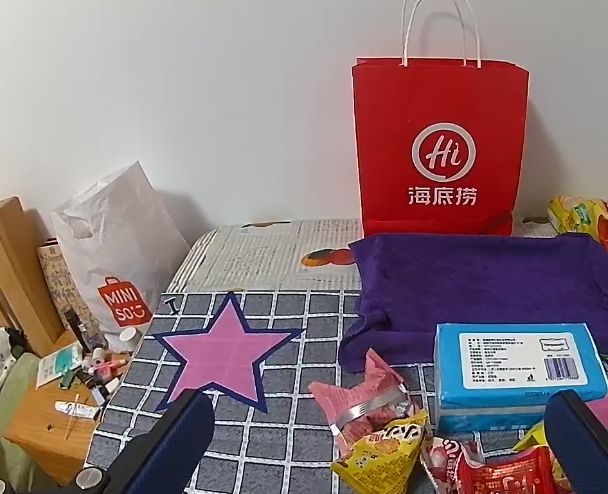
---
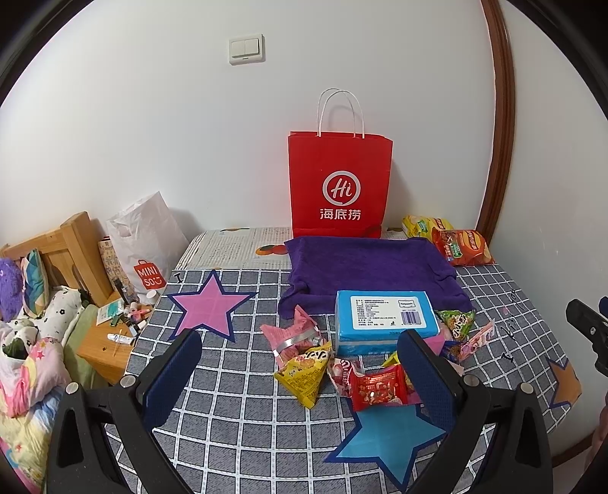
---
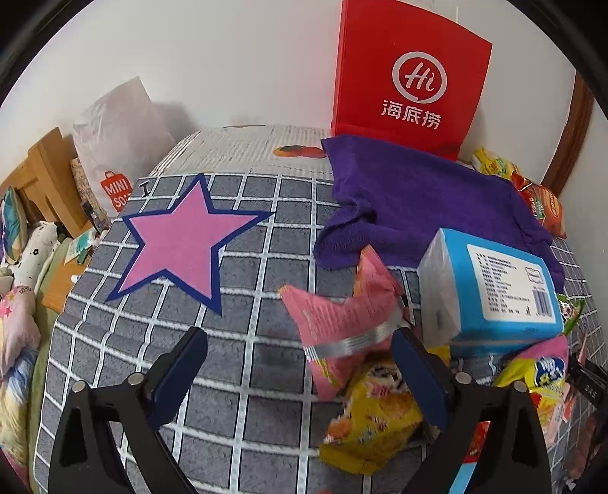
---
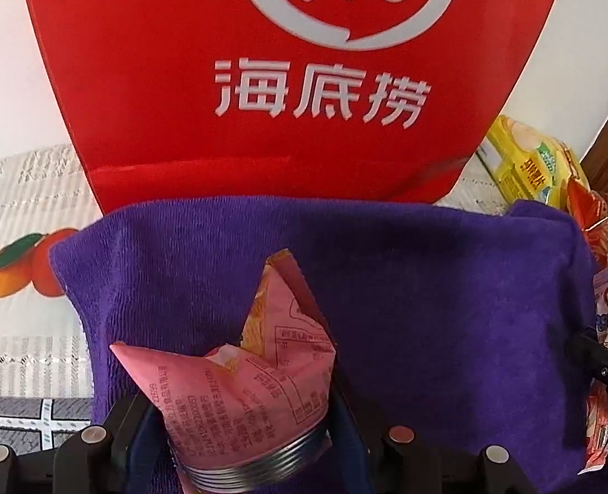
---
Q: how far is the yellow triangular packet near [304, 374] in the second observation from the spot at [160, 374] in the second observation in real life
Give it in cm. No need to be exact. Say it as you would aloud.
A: Twenty-two centimetres
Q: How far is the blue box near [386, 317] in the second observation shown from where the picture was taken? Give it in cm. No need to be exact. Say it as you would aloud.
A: Thirty-two centimetres
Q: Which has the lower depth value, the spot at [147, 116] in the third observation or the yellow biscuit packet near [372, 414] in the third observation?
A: The yellow biscuit packet near [372, 414] in the third observation
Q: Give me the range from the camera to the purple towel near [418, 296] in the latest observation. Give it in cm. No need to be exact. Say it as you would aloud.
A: Eighteen centimetres
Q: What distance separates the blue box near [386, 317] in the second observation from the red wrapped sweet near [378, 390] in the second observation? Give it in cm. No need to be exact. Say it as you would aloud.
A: Eleven centimetres
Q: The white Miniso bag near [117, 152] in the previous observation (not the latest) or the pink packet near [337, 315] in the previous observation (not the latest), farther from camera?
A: The white Miniso bag
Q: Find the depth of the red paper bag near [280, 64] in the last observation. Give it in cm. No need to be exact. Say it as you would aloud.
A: Twelve centimetres
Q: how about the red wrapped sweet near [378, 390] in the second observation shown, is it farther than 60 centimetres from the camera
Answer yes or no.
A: No
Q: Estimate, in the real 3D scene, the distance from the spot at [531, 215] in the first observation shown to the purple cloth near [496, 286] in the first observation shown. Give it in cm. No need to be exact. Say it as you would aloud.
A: Twenty-six centimetres
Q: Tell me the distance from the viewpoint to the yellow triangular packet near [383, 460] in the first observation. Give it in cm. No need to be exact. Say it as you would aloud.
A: Twenty-five centimetres
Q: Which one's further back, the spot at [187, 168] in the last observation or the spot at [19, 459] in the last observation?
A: The spot at [187, 168] in the last observation
